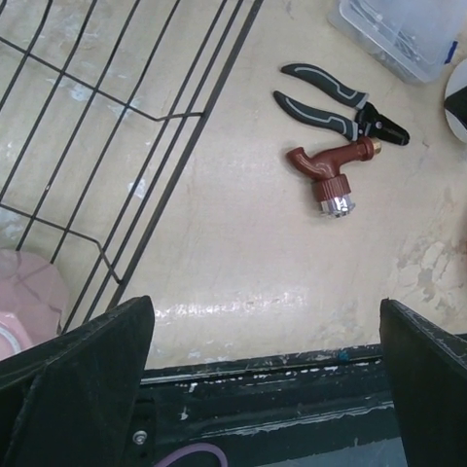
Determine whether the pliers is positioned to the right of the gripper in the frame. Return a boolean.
true
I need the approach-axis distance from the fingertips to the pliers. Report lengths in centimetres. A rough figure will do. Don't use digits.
thirty-two centimetres
